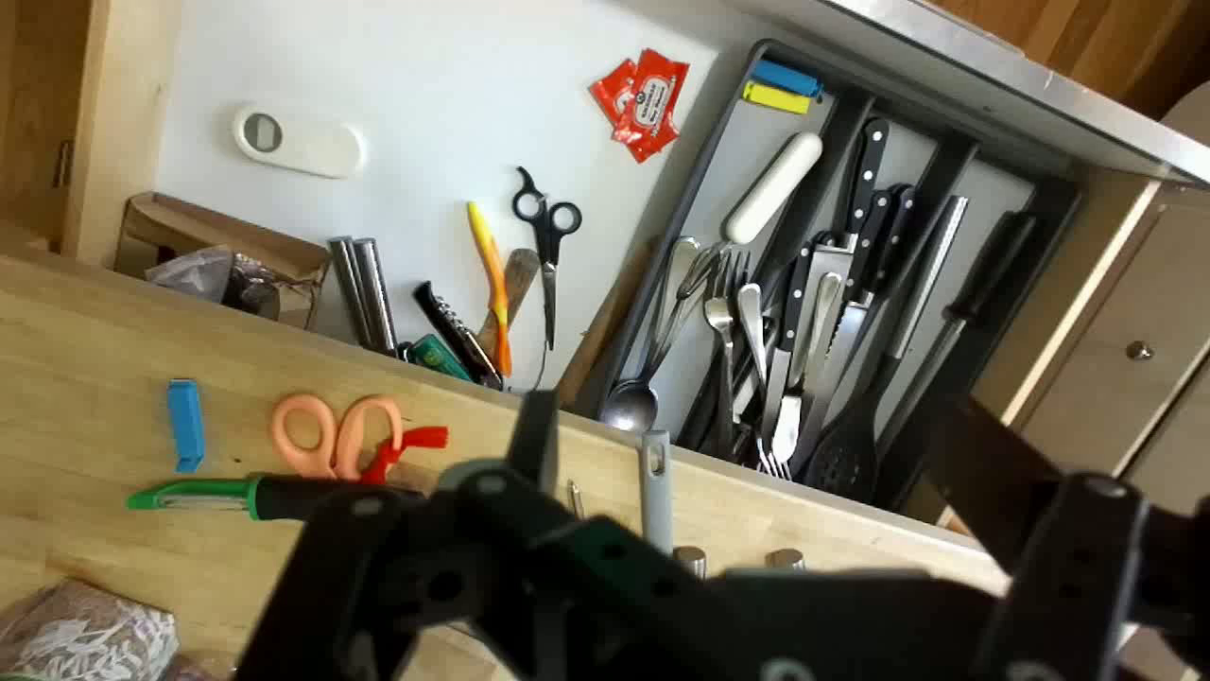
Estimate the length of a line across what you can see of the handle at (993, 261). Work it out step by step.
Actual span ≈ 10.9 cm
Edge pixels: (958, 316), (1024, 214)
Span in pixels = √((1024 − 958)² + (316 − 214)²) = 121 px
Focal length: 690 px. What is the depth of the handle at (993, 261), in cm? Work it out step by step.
Distance from the camera = focal length × actual span ÷ span in pixels = 690 × 10.9 ÷ 121 = 62.2 cm
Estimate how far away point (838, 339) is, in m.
0.671
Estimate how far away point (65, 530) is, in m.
0.490
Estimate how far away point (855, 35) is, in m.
0.512
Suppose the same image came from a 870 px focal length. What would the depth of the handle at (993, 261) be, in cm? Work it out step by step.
Distance from the camera = focal length × actual span ÷ span in pixels = 870 × 10.9 ÷ 121 = 78.4 cm
